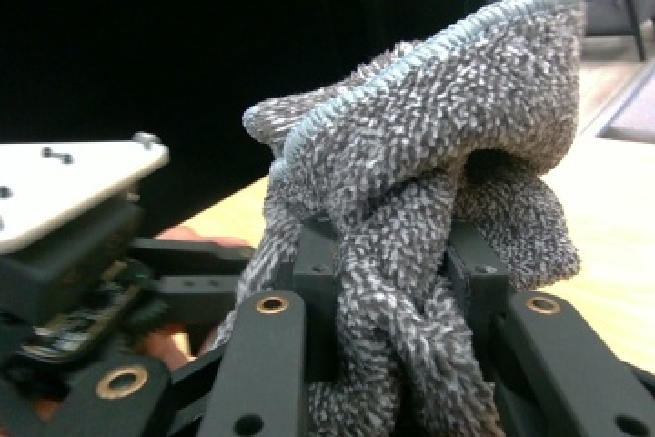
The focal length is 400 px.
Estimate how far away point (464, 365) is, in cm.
7.3
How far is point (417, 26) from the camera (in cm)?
133.2
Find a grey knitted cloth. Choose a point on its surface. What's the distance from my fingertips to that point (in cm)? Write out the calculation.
Where the fingertips would meet: pixel (383, 248), depth ≈ 11.2 cm
Grey knitted cloth: pixel (419, 146), depth ≈ 7.8 cm
Forward = object depth − fingertip depth = 7.8 − 11.2 = -3.4 cm
Right of the fingertips ≈ 0.5 cm
Down from the fingertips ≈ -2.3 cm
Total distance = √(forward² + right² + down²) = √((-3.4)² + 0.5² + (-2.3)²) = 4.1 cm
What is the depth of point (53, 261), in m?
0.13
